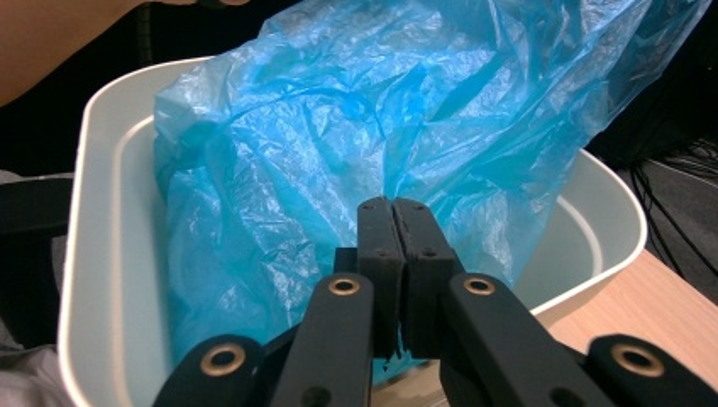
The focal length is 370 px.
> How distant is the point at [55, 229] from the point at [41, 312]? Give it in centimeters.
Roughly 17.4 centimeters.
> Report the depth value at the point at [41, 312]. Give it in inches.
Roughly 19.3 inches.
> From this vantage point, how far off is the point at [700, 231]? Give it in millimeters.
Roughly 1434 millimeters.
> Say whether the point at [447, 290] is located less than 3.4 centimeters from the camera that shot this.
No.
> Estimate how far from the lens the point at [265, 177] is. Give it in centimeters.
Roughly 16.4 centimeters.
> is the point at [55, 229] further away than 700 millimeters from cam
No.
